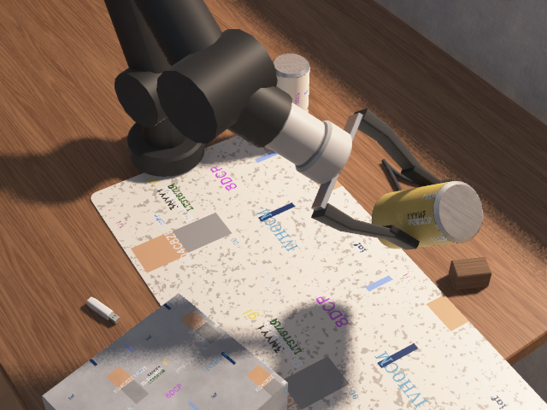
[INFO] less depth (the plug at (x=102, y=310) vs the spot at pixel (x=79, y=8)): the plug at (x=102, y=310)
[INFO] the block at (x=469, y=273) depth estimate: 1135 millimetres
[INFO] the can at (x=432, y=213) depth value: 962 millimetres
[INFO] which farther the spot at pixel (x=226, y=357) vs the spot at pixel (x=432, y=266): the spot at pixel (x=432, y=266)
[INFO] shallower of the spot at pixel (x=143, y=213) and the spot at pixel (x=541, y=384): the spot at pixel (x=143, y=213)
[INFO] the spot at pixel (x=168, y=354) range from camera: 1002 millimetres
